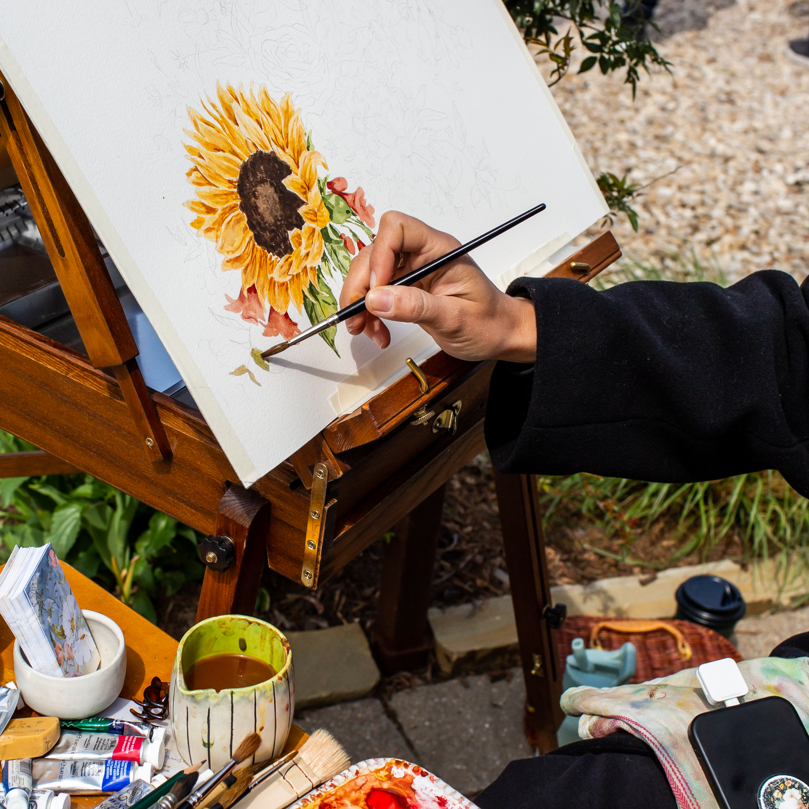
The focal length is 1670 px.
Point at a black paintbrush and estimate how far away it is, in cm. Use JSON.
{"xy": [402, 279], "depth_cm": 104.6}
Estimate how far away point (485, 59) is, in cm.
128.1
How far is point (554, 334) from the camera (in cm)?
107.0
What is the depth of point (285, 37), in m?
1.12
